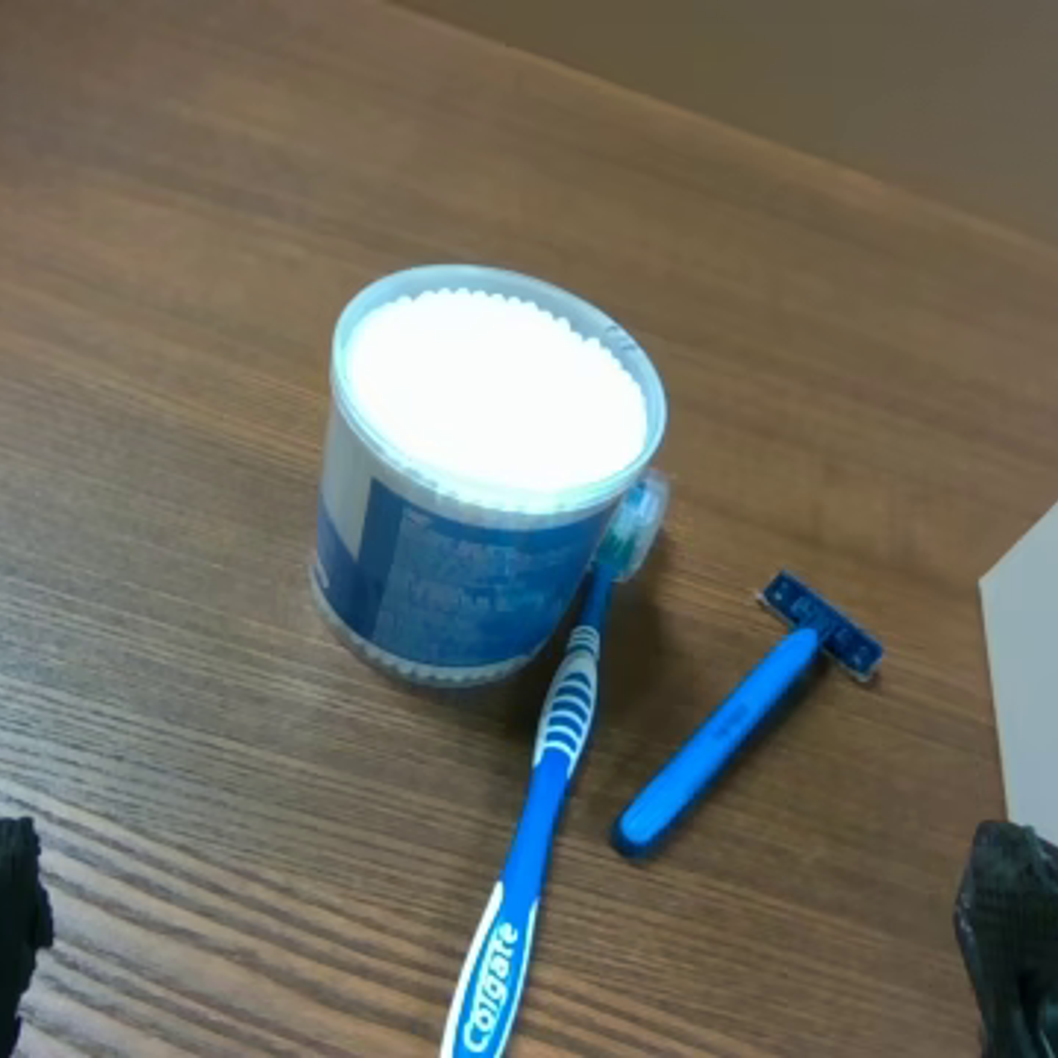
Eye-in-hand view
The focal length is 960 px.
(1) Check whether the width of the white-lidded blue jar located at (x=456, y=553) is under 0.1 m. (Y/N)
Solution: Y
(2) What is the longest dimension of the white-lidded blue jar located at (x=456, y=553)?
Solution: 0.110 m
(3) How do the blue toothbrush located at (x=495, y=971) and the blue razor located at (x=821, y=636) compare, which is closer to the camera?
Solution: The blue toothbrush
